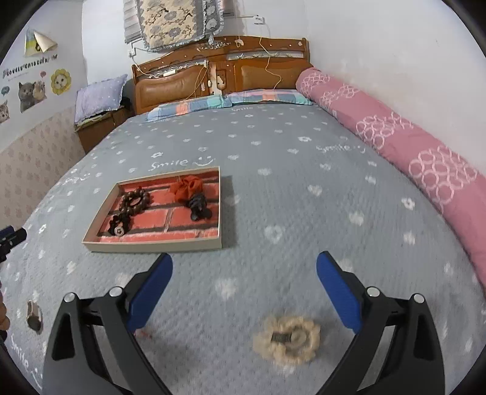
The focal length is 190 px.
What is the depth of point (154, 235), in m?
0.36
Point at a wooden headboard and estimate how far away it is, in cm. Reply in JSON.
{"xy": [225, 66], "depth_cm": 141.5}
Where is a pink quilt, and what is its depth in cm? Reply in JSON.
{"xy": [363, 115], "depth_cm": 67.8}
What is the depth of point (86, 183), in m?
0.58
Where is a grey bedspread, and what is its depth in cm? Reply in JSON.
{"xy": [304, 190], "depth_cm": 43.8}
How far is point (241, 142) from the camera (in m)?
0.71
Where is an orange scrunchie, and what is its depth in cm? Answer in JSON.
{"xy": [189, 185], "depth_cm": 40.6}
